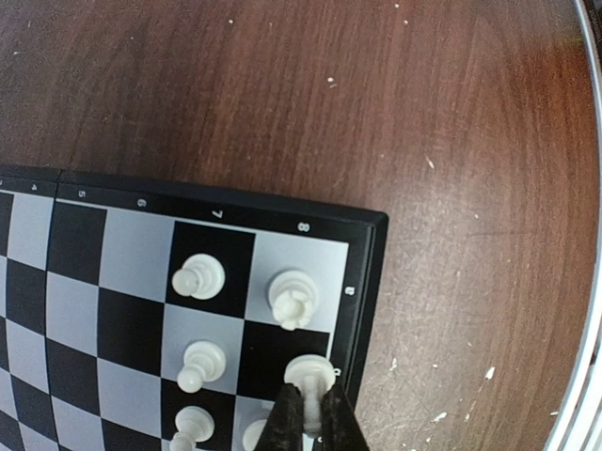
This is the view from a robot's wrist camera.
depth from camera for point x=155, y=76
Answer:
128 mm.
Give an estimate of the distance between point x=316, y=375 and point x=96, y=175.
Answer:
About 117 mm apart.
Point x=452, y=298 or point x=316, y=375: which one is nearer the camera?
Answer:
Point x=316, y=375 is nearer.
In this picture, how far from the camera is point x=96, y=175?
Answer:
Depth: 111 mm.
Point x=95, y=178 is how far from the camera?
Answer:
111 mm from the camera.
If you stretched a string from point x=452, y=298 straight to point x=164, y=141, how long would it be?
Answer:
~147 mm
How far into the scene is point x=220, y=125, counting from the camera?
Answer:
It's about 128 mm away.
